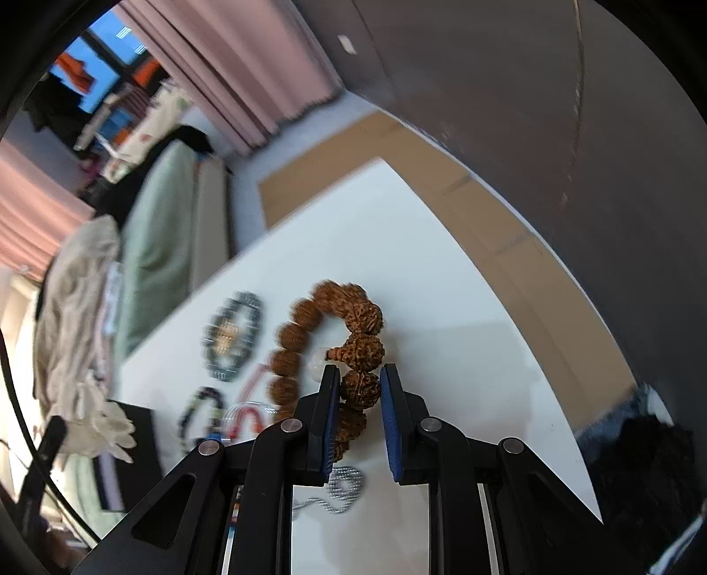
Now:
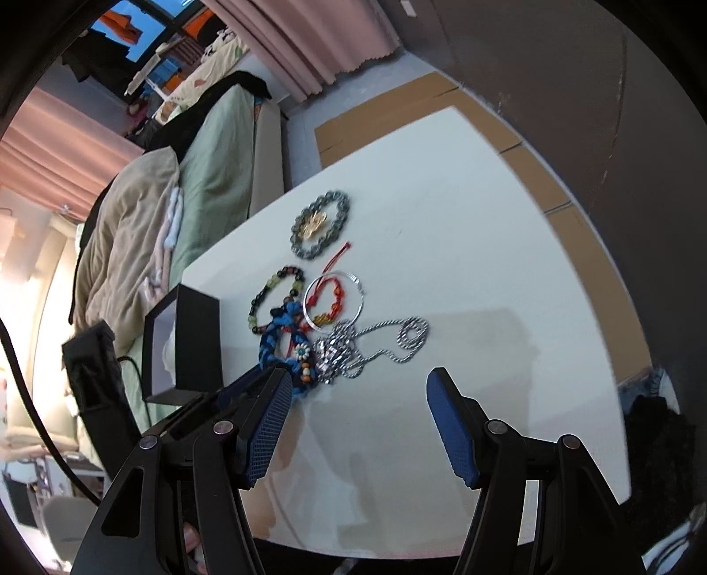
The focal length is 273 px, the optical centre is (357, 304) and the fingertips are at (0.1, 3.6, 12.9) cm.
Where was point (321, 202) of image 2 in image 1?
[234, 307]
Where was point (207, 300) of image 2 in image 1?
[138, 412]
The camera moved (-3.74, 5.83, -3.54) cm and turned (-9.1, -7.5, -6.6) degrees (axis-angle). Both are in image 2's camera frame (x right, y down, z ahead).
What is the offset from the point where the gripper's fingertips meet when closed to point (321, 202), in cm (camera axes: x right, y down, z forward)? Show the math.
Match in image 1: (234, 307)
Lens distortion: too large to triangulate
Estimated depth ≈ 24.9 cm
Right of the camera ≈ -3.4 cm
Down from the camera ≈ -9.8 cm
From the fingertips = (right, down, depth) − fingertips = (-3.4, -9.8, 24.9) − (0.1, 3.6, 12.9) = (-3.5, -13.4, 12.0) cm
Would closing now pinch that exact spot? no
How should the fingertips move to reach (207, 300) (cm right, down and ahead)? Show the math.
Match in image 1: (138, 412)
Lens distortion: too large to triangulate
Estimated depth ≈ 28.0 cm
Right of the camera ≈ -17.1 cm
Down from the camera ≈ -0.4 cm
From the fingertips = (right, down, depth) − fingertips = (-17.1, -0.4, 28.0) − (0.1, 3.6, 12.9) = (-17.2, -4.0, 15.1) cm
Would closing now pinch that exact spot? no
